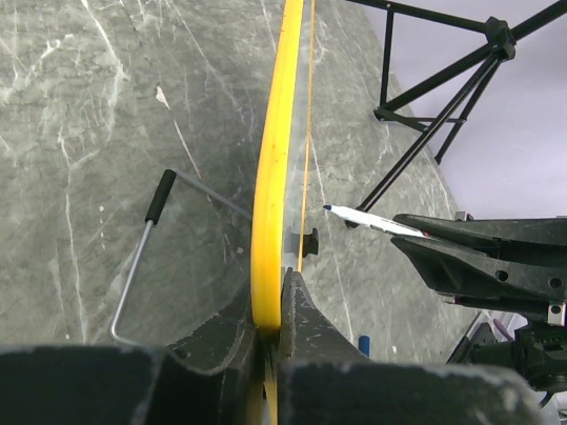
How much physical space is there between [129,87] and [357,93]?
0.42 metres

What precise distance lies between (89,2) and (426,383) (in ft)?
1.44

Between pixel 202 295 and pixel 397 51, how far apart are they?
75.0cm

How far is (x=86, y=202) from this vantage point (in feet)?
0.99

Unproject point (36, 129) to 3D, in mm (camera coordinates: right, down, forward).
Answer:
(-176, -59, 298)

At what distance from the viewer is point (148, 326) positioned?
0.30m

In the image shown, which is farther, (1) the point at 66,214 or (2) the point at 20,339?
(1) the point at 66,214

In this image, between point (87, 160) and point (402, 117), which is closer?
point (87, 160)

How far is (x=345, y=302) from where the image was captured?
46.4cm

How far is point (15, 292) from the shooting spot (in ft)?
0.82

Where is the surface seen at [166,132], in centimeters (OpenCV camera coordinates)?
(-10.6, -7.3, 38.0)

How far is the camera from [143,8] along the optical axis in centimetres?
42.0

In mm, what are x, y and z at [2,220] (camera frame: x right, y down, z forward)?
(-177, 5, 261)

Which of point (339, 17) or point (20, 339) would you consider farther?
point (339, 17)

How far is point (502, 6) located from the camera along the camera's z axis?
2.465 ft

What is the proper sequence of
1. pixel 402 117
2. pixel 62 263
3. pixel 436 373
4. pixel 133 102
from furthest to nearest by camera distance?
1. pixel 402 117
2. pixel 133 102
3. pixel 62 263
4. pixel 436 373

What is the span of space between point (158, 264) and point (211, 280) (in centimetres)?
5.0

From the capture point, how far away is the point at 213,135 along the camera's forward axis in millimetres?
420

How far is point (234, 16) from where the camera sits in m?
0.53

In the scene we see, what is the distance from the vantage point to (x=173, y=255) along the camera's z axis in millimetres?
335

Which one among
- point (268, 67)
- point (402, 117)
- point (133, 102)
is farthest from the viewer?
point (402, 117)

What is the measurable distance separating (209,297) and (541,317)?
25.8 centimetres

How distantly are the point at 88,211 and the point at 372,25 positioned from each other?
2.536 feet
